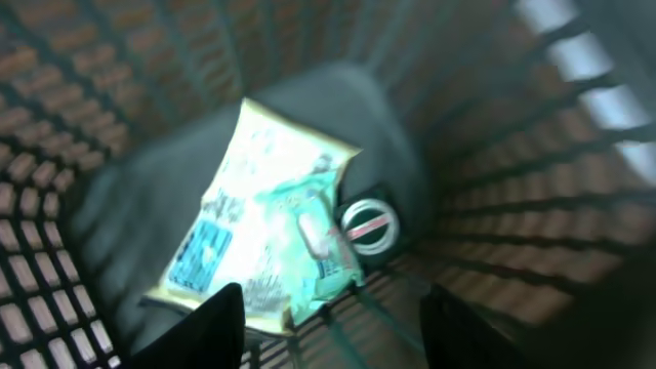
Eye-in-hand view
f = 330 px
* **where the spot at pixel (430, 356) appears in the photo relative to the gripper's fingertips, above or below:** below
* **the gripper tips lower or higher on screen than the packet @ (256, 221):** lower
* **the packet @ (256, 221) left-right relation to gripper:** left
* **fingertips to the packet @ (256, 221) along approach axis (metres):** 0.197
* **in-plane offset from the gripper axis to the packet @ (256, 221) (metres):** 0.069 to the left, 0.098 down
